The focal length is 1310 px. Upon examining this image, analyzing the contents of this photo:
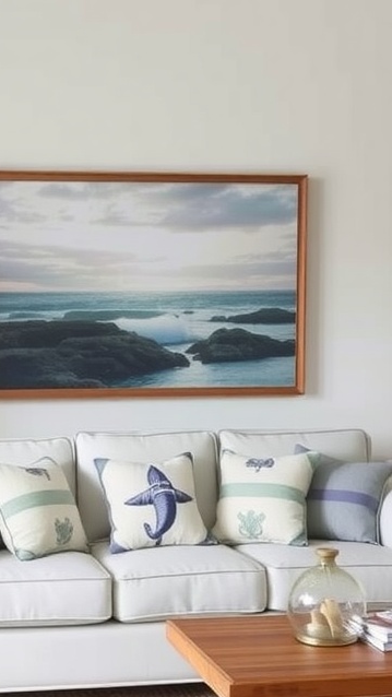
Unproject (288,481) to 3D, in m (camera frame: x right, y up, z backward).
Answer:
(0.34, -0.49, -4.85)

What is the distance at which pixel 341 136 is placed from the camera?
5.74 m

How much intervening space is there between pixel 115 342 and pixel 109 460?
2.54 feet

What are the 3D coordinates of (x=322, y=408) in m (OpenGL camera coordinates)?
(0.55, -0.26, -5.75)

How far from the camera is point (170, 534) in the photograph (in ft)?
15.3

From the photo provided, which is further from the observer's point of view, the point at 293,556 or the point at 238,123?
the point at 238,123

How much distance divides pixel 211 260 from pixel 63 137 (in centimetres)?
81

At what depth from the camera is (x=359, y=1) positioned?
5.74 m

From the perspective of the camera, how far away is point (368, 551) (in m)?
4.67

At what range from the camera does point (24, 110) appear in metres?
5.43

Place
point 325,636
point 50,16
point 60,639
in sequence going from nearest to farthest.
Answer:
1. point 325,636
2. point 60,639
3. point 50,16

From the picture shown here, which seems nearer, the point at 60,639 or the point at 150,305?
the point at 60,639

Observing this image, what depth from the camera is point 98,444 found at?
4.98 m

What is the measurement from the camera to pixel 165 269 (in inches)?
219

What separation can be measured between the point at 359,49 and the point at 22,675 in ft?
10.1

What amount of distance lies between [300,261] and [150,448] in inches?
46.8

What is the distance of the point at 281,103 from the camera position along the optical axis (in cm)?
567

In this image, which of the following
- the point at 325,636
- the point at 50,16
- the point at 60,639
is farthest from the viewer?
the point at 50,16

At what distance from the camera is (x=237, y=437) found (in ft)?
16.9

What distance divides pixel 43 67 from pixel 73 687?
8.46ft

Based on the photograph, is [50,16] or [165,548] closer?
[165,548]

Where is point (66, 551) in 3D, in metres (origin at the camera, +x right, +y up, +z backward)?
(-0.46, -0.71, -4.56)

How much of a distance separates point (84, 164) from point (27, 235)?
39cm
